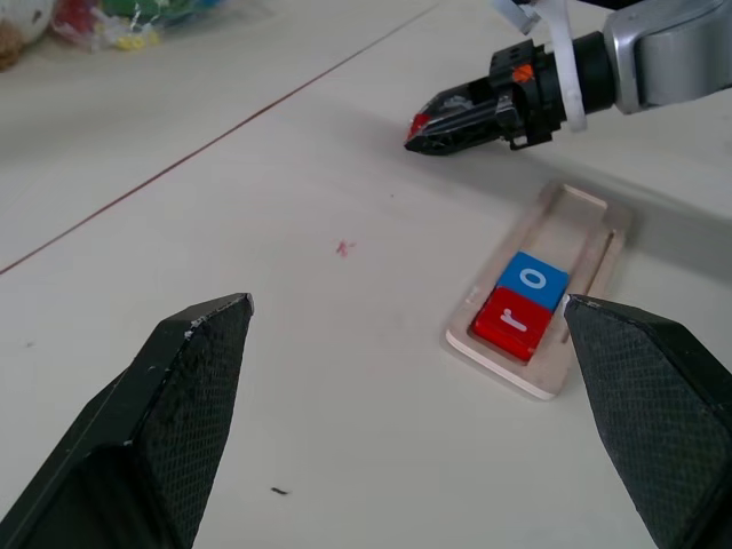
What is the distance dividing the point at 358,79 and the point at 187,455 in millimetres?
357

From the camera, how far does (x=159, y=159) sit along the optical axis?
0.913ft

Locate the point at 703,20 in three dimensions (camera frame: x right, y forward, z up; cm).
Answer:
(16.6, 22.0, 12.6)

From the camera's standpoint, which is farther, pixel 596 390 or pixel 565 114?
pixel 565 114

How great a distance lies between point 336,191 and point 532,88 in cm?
13.1

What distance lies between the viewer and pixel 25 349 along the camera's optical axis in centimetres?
19.0

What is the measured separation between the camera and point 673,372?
0.220 ft

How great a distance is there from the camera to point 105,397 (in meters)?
0.06

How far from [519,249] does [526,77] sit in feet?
0.34

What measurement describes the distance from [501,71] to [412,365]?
7.52 inches

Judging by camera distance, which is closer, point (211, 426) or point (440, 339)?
point (211, 426)

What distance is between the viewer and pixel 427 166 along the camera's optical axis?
305mm

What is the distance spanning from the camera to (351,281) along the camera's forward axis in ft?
0.77

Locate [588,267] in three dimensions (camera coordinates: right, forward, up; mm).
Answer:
(126, 255, 5)

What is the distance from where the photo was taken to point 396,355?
0.21m

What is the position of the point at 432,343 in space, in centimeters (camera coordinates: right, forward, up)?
(3.1, 21.6, -3.2)

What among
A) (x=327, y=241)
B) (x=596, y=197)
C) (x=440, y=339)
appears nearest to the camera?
(x=440, y=339)

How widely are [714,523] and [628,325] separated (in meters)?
0.03

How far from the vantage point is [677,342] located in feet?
0.23

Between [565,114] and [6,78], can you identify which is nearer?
[565,114]

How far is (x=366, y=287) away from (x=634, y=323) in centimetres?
16.3

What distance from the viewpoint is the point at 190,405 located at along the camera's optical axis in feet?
0.23

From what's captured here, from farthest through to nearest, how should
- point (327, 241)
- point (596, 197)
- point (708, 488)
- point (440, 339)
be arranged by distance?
point (596, 197), point (327, 241), point (440, 339), point (708, 488)
